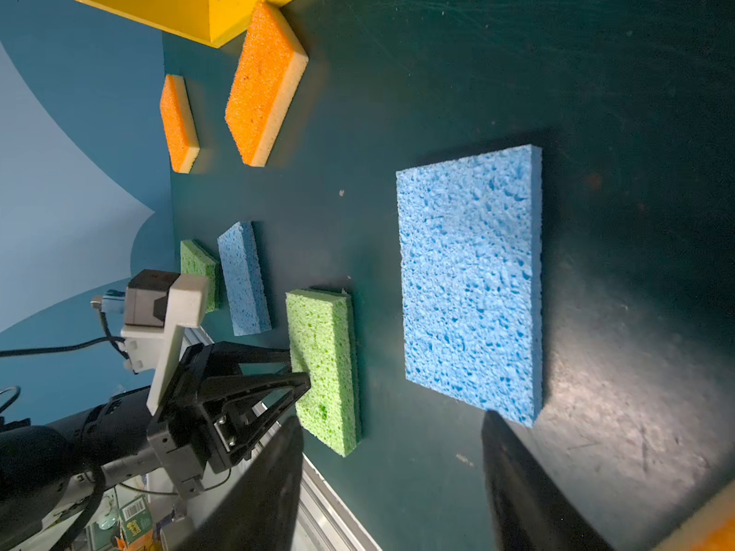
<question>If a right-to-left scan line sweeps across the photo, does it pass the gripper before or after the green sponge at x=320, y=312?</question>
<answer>Before.</answer>
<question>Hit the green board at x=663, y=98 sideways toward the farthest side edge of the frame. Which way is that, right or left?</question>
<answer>Left.</answer>
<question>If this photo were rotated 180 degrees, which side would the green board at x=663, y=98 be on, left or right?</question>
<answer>Left.</answer>
